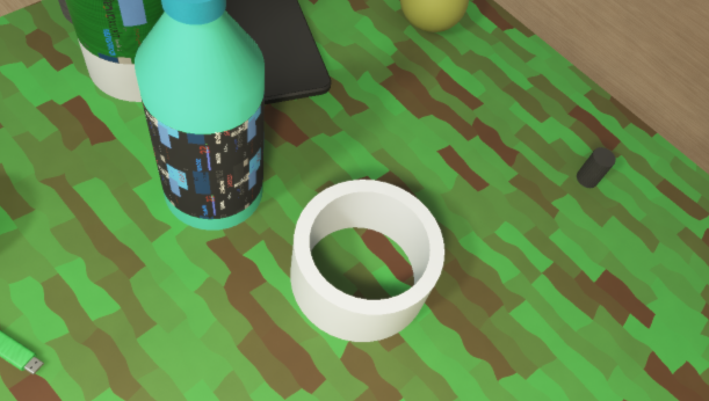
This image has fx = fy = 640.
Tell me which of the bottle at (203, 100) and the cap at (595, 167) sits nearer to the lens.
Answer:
bottle
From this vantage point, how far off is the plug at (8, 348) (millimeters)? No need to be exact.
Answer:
377
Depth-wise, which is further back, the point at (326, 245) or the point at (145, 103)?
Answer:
point at (326, 245)
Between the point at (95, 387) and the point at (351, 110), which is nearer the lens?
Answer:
point at (95, 387)
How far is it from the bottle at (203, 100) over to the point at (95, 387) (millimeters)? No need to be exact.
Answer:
182
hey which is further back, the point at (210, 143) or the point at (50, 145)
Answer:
point at (50, 145)
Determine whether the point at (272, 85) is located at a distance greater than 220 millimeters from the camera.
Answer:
Yep.
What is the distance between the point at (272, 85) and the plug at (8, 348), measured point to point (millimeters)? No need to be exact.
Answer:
255
